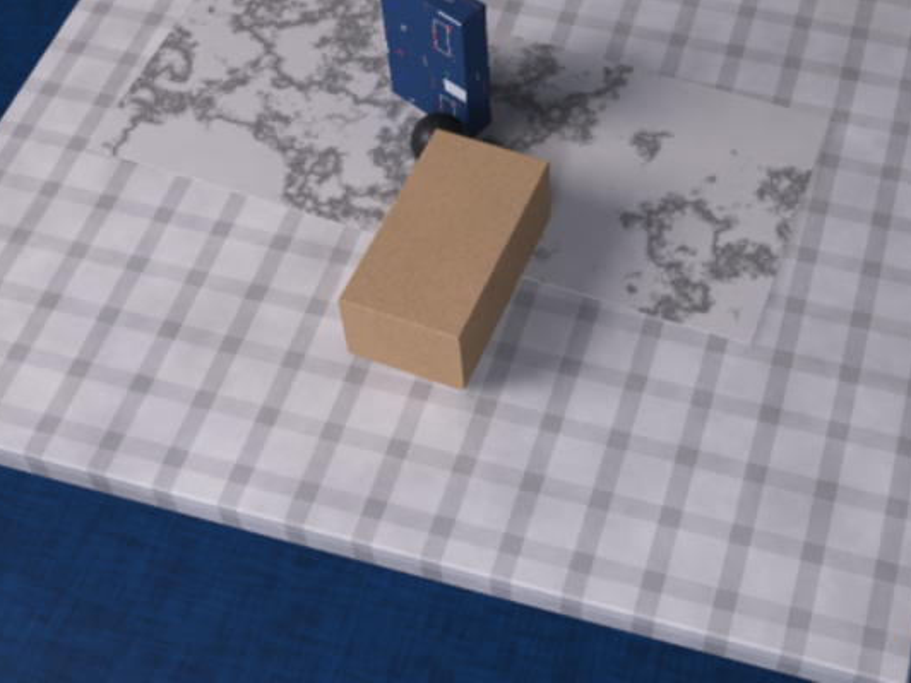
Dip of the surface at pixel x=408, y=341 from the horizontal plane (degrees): 90 degrees
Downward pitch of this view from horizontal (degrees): 56 degrees
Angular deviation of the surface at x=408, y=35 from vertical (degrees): 0 degrees
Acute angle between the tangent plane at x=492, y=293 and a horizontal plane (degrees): 89 degrees
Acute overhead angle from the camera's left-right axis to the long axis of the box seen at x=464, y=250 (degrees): 67 degrees
